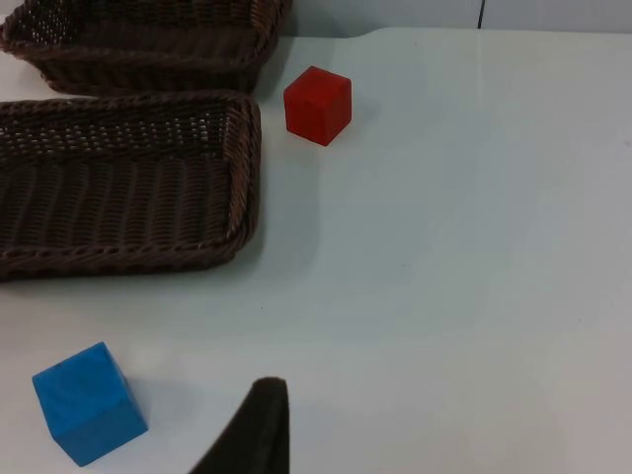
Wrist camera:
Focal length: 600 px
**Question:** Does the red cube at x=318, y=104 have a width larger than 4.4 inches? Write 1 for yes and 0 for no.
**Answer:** 0

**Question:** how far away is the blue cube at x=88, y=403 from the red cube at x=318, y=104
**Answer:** 12.9 inches

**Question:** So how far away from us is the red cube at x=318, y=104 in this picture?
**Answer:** 22.0 inches

